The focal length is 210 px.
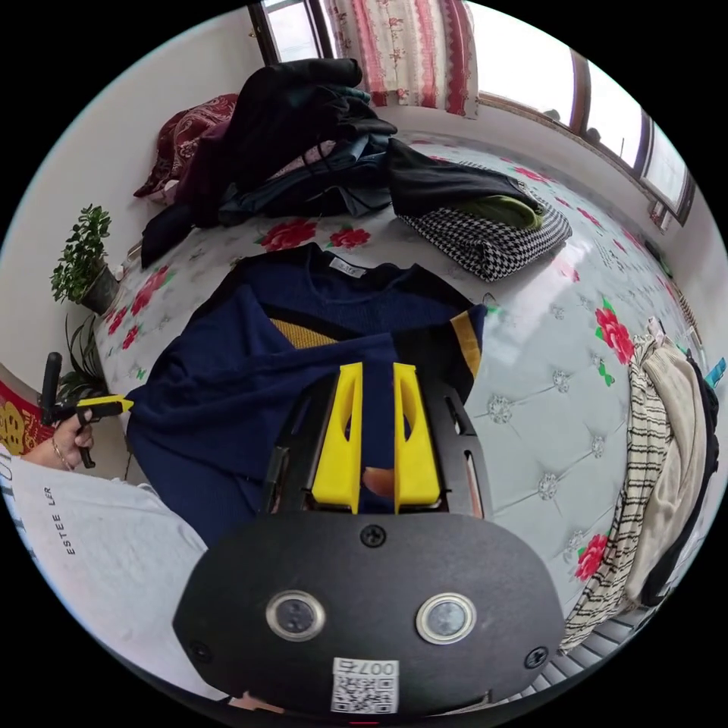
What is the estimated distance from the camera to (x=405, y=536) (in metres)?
0.045

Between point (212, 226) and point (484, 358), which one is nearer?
point (484, 358)

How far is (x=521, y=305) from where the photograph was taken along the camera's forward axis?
15.01 inches

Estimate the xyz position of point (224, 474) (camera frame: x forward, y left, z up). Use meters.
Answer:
(0.294, 0.241, -0.178)

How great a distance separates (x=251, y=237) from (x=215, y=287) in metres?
0.238

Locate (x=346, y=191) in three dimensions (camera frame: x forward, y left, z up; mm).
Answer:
(483, 52, 510)

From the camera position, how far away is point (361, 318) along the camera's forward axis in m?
0.392

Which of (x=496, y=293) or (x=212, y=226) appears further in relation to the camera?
(x=212, y=226)

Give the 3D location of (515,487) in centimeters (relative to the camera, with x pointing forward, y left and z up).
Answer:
(25.3, -23.4, -18.1)

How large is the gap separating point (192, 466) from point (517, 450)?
22.63 inches

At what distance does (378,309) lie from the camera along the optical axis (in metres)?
0.395

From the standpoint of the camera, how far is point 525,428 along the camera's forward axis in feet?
0.937

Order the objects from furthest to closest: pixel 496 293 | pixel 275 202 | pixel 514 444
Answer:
pixel 275 202 → pixel 496 293 → pixel 514 444

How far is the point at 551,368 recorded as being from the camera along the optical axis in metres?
0.320

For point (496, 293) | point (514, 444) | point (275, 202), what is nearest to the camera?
point (514, 444)

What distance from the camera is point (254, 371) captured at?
346mm

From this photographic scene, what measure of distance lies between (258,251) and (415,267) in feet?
1.575

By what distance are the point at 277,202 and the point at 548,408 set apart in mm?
920

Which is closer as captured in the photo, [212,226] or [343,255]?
[343,255]

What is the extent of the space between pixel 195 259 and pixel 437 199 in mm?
866

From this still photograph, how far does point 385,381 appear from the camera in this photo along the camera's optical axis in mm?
327

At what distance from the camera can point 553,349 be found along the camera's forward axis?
0.336 m

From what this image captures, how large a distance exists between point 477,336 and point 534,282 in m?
0.296
